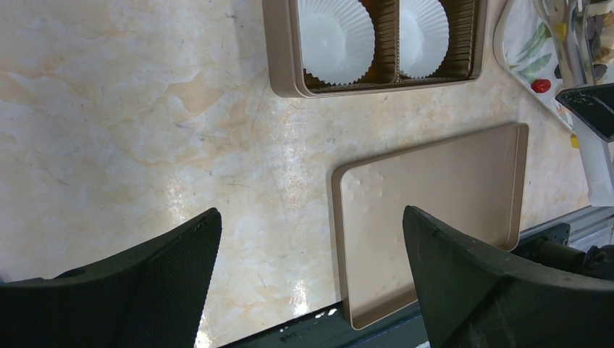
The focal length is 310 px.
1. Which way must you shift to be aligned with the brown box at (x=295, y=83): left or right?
Left.
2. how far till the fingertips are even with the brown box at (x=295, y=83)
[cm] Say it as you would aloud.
Twelve centimetres.
